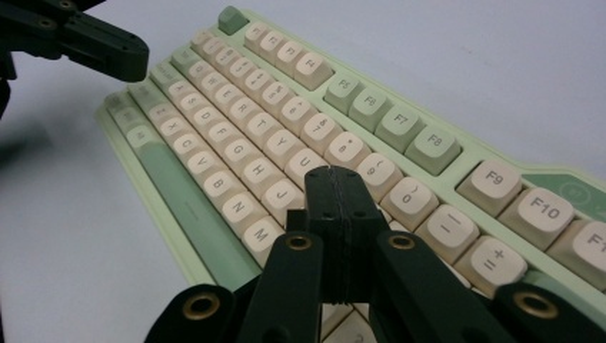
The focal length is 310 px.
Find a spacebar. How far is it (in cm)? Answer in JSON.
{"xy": [230, 263], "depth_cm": 13.4}
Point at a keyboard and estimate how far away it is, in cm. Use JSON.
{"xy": [249, 110], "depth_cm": 17.9}
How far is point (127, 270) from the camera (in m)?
0.17
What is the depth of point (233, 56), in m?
0.21
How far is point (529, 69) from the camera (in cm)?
19.8
